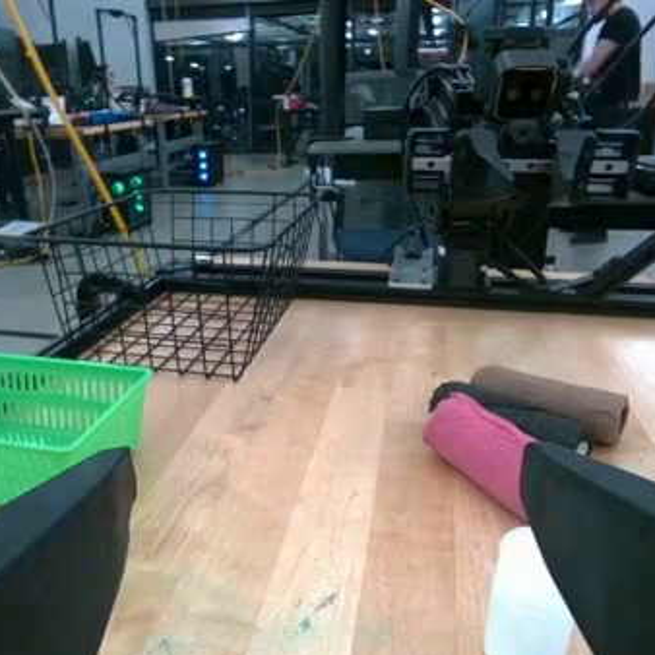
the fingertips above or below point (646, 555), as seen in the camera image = Above.
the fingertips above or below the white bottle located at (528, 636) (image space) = Above.
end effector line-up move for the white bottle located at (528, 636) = 9.4 centimeters to the right, 13.9 centimeters down.
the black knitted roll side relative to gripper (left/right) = Right.
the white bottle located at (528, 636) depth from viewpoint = 25.4 centimeters.
